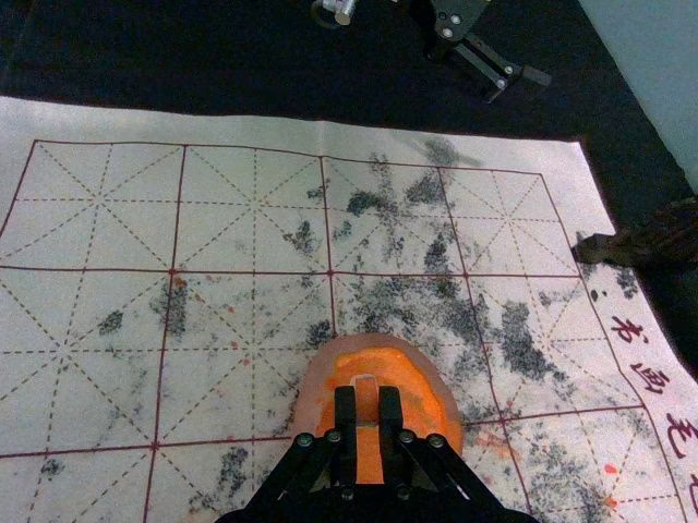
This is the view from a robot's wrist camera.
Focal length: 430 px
* **distance from camera to the spot at pixel (513, 233):** 0.334 m.
* **distance from camera to the spot at pixel (317, 293):** 0.275 m.
* **distance from camera to the spot at pixel (231, 303):** 0.260 m.
* **distance from camera to the spot at pixel (26, 94):** 0.303 m.
* **distance from camera to the spot at pixel (457, 406):** 0.259 m.
* **distance from camera to the spot at pixel (70, 342):** 0.231 m.
* **the spot at pixel (453, 222) to the spot at pixel (513, 233) straight line:** 0.050 m.
